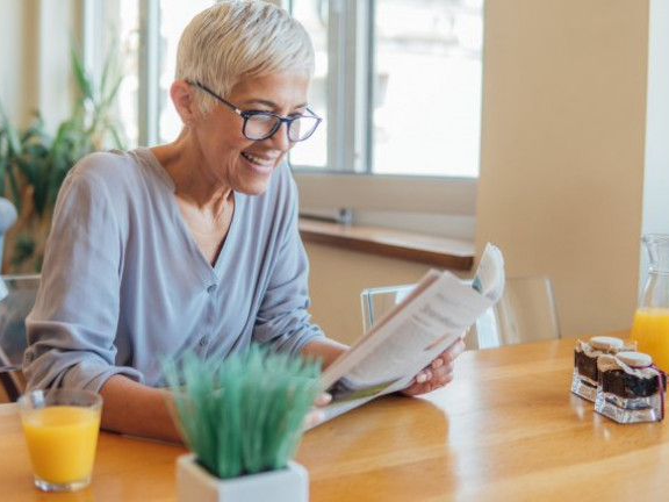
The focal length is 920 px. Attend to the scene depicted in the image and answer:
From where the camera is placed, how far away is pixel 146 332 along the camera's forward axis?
142cm

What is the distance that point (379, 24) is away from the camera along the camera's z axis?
2.91 m

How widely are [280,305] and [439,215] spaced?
1208 mm

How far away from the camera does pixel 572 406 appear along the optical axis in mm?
1298

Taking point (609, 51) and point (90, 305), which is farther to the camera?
point (609, 51)

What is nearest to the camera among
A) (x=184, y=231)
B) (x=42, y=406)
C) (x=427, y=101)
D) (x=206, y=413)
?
(x=206, y=413)

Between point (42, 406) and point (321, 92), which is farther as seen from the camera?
point (321, 92)

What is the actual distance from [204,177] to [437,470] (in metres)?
0.65

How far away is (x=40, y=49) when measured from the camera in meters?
4.61

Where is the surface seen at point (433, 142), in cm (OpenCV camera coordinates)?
(30, -33, 276)

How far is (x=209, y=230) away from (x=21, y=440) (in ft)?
1.73

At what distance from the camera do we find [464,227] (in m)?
2.73

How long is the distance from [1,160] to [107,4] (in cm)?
102

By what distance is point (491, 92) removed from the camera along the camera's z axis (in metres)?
2.26

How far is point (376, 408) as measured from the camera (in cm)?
126

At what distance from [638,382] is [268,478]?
0.69m

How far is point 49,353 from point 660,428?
0.81 m

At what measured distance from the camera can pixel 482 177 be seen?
2.31 metres

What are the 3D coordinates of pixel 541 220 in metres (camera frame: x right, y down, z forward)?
(0.49, -0.07, 2.15)

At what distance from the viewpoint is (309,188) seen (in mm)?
2997

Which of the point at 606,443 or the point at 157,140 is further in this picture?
the point at 157,140

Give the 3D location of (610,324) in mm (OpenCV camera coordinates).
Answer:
(601, 161, 1998)

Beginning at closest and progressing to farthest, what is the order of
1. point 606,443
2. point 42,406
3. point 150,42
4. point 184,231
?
1. point 42,406
2. point 606,443
3. point 184,231
4. point 150,42
